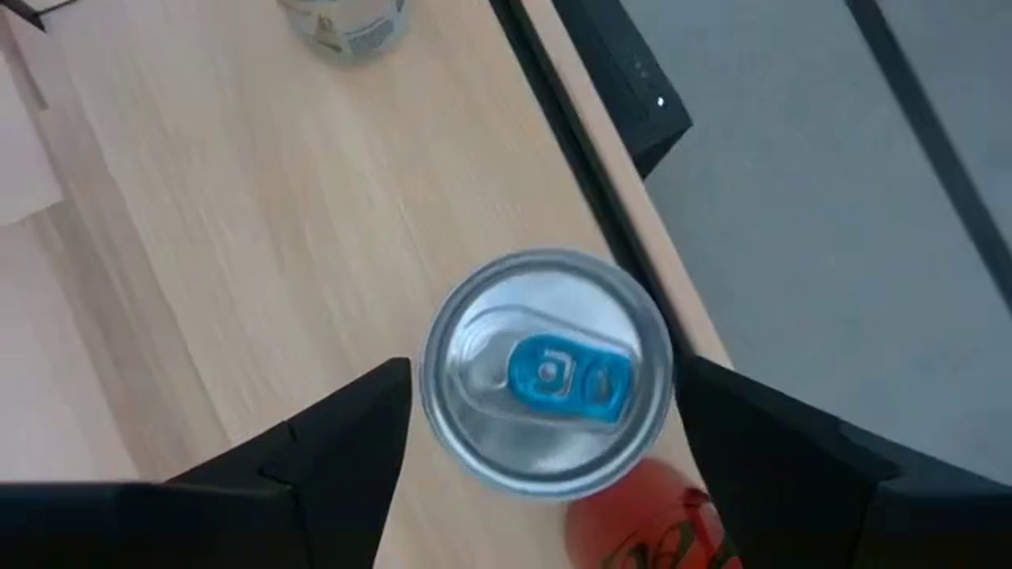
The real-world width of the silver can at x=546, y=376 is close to 5.3 cm.
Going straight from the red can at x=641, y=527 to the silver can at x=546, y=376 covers 9.2 cm.
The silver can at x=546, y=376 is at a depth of 10.8 cm.
